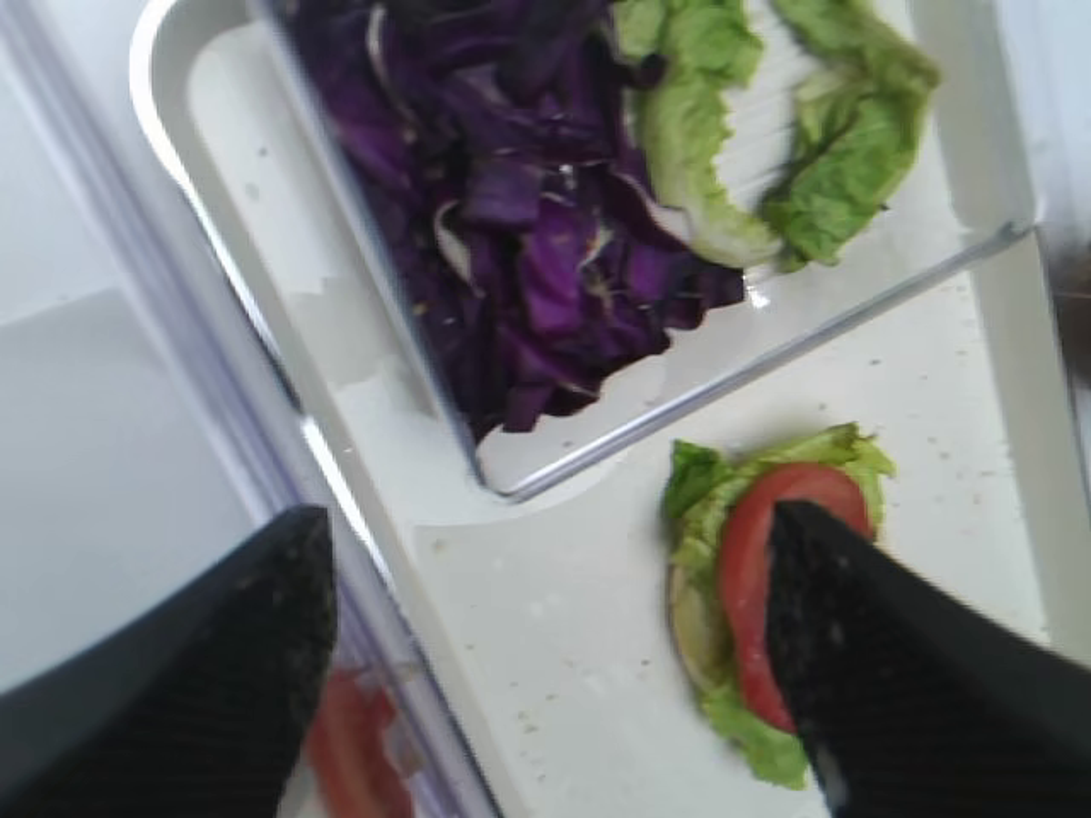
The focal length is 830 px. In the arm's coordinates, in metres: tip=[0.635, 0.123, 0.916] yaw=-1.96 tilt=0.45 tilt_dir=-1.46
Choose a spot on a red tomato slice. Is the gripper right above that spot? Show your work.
Red tomato slice: at (827, 486)
Spot straight below the gripper: (371, 403)
Error right in the image ~ 0.137 m
Error up in the image ~ -0.033 m
Image right, in the arm's axes = (cos(yaw), sin(yaw)) = (cos(-1.96), sin(-1.96)) = (-0.379, -0.925)
Image up, in the arm's axes = (-sin(yaw), cos(yaw)) = (0.925, -0.379)
Move = error right * image right + error up * image up = 0.137 * (-0.379, -0.925) + (-0.033) * (0.925, -0.379) = (-0.082, -0.114) m
New position = tip + move = (0.635, 0.123) + (-0.082, -0.114) = (0.553, 0.009) m
Length of the move = sqrt((-0.082)**2 + (-0.114)**2) = 0.140 m
Lined up (within 0.02 m)? 0.140 >= 0.02, so no
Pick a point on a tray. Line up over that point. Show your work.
Tray: at (532, 600)
Spot straight below the gripper: (371, 403)
Error right in the image ~ 0.049 m
Error up in the image ~ -0.069 m
Image right, in the arm's axes = (cos(yaw), sin(yaw)) = (cos(-1.96), sin(-1.96)) = (-0.379, -0.925)
Image up, in the arm's axes = (-sin(yaw), cos(yaw)) = (0.925, -0.379)
Move = error right * image right + error up * image up = 0.049 * (-0.379, -0.925) + (-0.069) * (0.925, -0.379) = (-0.082, -0.019) m
New position = tip + move = (0.635, 0.123) + (-0.082, -0.019) = (0.553, 0.104) m
Length of the move = sqrt((-0.082)**2 + (-0.019)**2) = 0.084 m
Already lined up (within 0.02 m)? 0.084 >= 0.02, so no
